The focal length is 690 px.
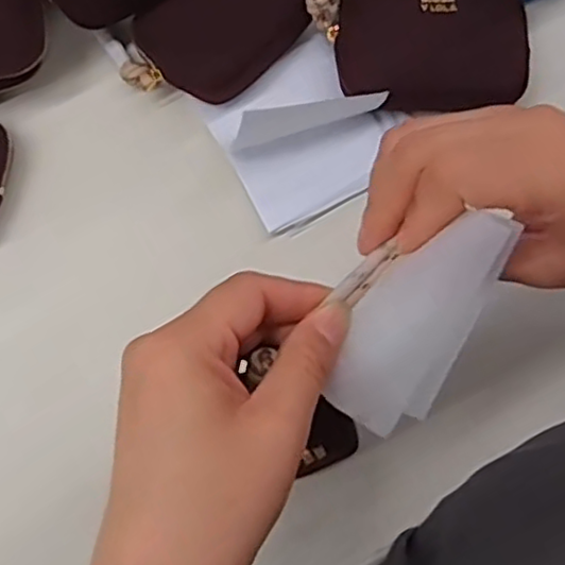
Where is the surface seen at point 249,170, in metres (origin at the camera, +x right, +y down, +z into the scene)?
(-0.021, -0.071, 0.414)

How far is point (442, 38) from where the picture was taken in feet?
1.300

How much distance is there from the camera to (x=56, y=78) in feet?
1.367

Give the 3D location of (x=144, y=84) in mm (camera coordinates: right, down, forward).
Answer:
(-84, -122, 403)

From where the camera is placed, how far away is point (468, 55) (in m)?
0.398

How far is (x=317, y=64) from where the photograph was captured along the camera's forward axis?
414 mm

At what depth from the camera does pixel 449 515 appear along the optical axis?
0.363 meters

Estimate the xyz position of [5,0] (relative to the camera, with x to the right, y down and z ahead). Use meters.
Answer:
(-0.155, -0.158, 0.359)

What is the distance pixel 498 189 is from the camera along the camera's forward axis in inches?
9.02

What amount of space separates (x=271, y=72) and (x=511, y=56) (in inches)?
5.80

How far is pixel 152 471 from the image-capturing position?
0.224 meters

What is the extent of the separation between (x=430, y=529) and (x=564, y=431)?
0.272 ft

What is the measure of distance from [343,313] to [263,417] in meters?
0.056

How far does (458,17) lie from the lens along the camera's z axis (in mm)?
393

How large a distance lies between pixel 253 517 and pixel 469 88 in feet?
0.919

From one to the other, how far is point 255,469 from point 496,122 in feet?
0.466

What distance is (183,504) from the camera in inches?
8.87

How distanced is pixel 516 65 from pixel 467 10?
4.5 centimetres
